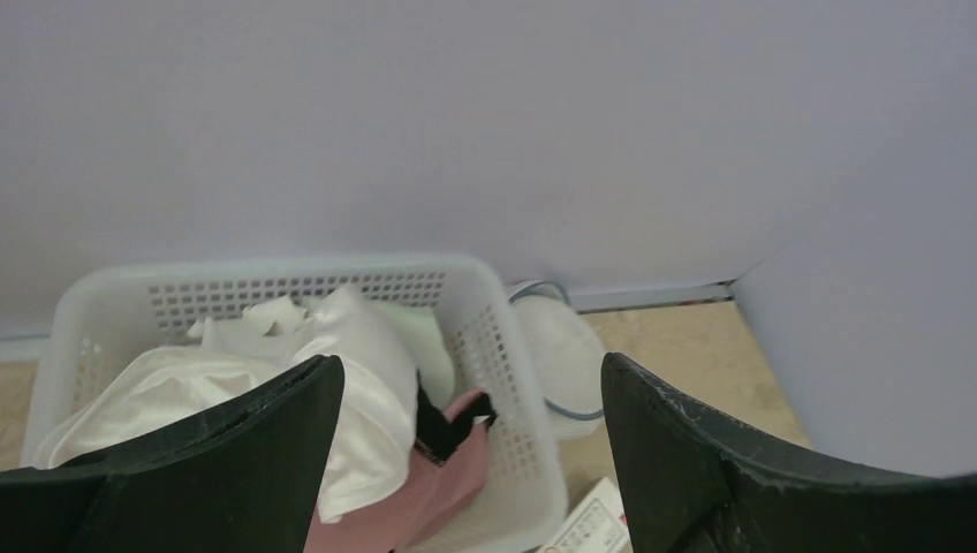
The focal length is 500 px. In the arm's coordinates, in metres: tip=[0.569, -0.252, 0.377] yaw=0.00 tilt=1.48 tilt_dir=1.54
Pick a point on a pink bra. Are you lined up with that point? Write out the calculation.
Pink bra: pixel (395, 523)
Going straight down, the gripper lands at: (367, 506)
Offset right in the image ≈ 0.025 m
Offset up in the image ≈ -0.002 m
Image right, in the arm's axes = (cos(yaw), sin(yaw)) = (cos(0.00), sin(0.00)) = (1.000, 0.000)
Image up, in the arm's axes = (-sin(yaw), cos(yaw)) = (0.000, 1.000)
Move = offset right × image right + offset up × image up = 0.025 × (1.000, 0.000) + (-0.002) × (0.000, 1.000) = (0.025, -0.002) m
New position = tip + move = (0.569, -0.252) + (0.025, -0.002) = (0.594, -0.254) m
Length of the move = √(0.025² + (-0.002)²) = 0.025 m
Lined up (within 0.02 m)? 0.025 ≥ 0.02, so no
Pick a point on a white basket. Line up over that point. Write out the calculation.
White basket: pixel (130, 308)
Going straight down, the gripper lands at: (367, 506)
Offset right in the image ≈ -0.194 m
Offset up in the image ≈ 0.141 m
Image right, in the arm's axes = (cos(yaw), sin(yaw)) = (cos(0.00), sin(0.00)) = (1.000, 0.000)
Image up, in the arm's axes = (-sin(yaw), cos(yaw)) = (0.000, 1.000)
Move = offset right × image right + offset up × image up = -0.194 × (1.000, 0.000) + 0.141 × (0.000, 1.000) = (-0.194, 0.141) m
New position = tip + move = (0.569, -0.252) + (-0.194, 0.141) = (0.375, -0.111) m
Length of the move = √((-0.194)² + 0.141²) = 0.240 m
Already lined up (within 0.02 m)? 0.240 ≥ 0.02, so no
